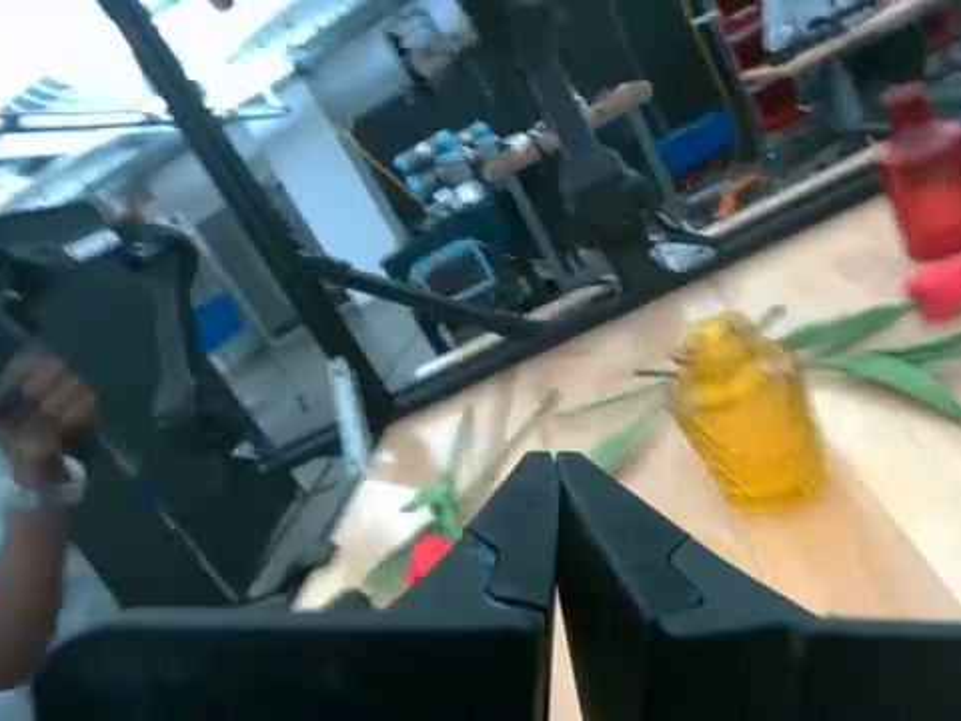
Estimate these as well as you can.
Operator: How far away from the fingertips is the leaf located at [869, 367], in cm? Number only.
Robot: 36.4
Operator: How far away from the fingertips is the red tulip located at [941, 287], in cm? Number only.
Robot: 41.6
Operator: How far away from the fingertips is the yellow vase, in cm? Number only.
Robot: 23.8
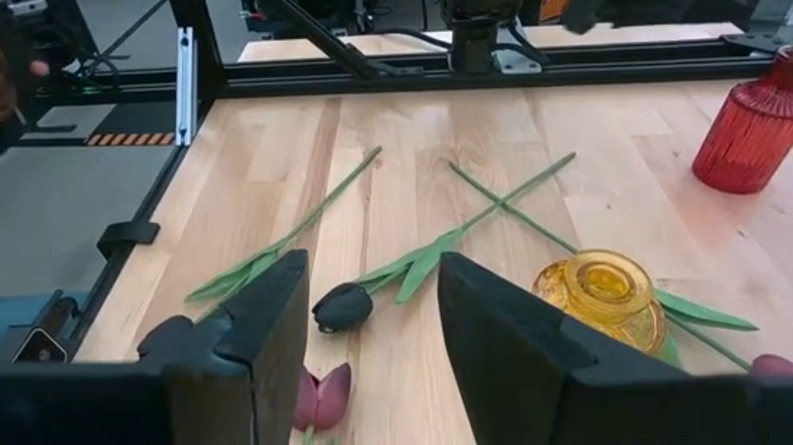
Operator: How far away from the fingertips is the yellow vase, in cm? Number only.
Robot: 20.9
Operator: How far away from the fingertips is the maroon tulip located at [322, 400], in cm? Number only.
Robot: 22.2
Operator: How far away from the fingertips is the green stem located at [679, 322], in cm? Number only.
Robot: 34.0
